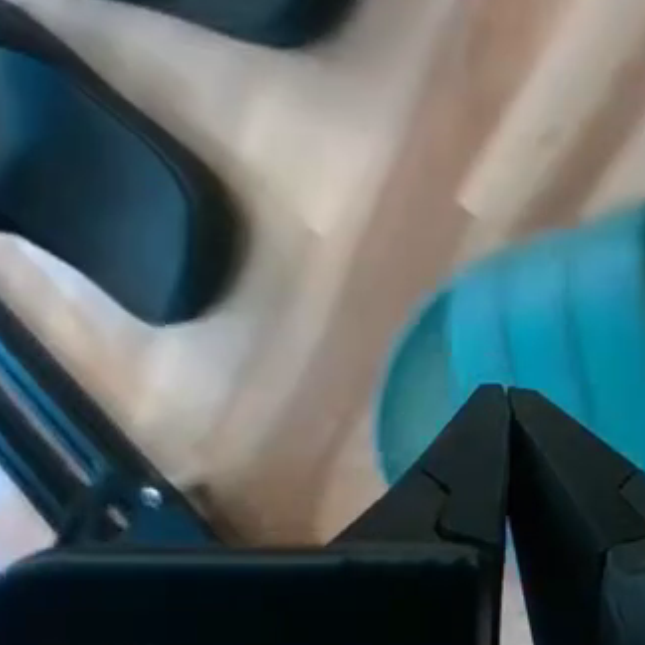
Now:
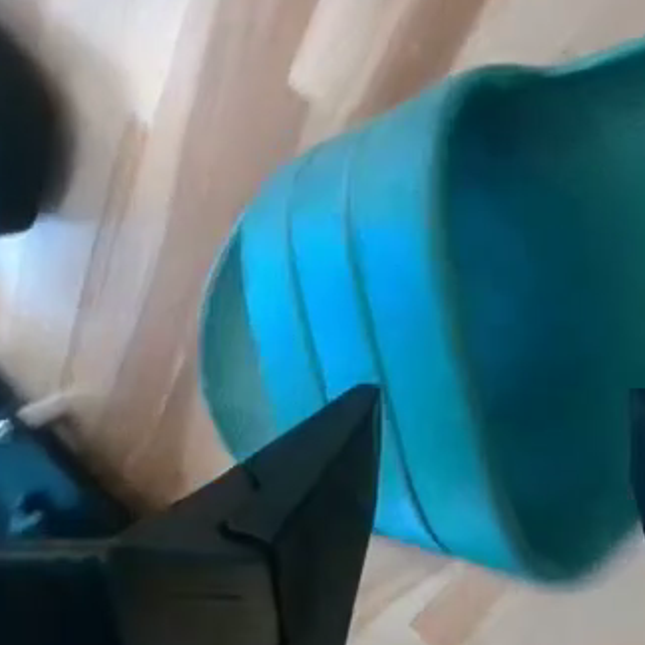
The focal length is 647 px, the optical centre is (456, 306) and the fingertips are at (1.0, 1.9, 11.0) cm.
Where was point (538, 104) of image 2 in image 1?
out of view
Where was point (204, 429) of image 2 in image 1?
[359, 482]
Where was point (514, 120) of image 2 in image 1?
out of view
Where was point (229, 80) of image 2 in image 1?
[403, 199]
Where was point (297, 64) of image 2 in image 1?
[464, 188]
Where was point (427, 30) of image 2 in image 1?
[573, 166]
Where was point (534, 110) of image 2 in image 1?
out of view
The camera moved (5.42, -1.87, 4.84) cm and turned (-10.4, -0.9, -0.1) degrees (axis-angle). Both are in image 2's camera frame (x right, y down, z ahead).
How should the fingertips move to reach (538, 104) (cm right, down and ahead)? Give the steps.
Match in image 1: out of view, so can't triangulate
Estimated depth ≈ 13.2 cm
Right of the camera = (x - centre x) * depth / focal length = (538 - 456) * 13.2 / 647 = 1.7 cm
Down from the camera = (y - centre y) * depth / focal length = (104 - 306) * 13.2 / 647 = -4.1 cm
Offset = (right, down, depth) - fingertips = (1.7, -4.1, 13.2) - (1.0, 1.9, 11.0) = (0.7, -6.0, 2.2) cm
Between the fingers? no
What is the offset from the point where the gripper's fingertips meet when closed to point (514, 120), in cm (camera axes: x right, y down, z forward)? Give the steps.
Match in image 1: out of view, so can't triangulate
Estimated depth ≈ 13.2 cm
Right of the camera = (x - centre x) * depth / focal length = (514 - 456) * 13.2 / 647 = 1.2 cm
Down from the camera = (y - centre y) * depth / focal length = (120 - 306) * 13.2 / 647 = -3.8 cm
Offset = (right, down, depth) - fingertips = (1.2, -3.8, 13.2) - (1.0, 1.9, 11.0) = (0.2, -5.7, 2.2) cm
Between the fingers? no
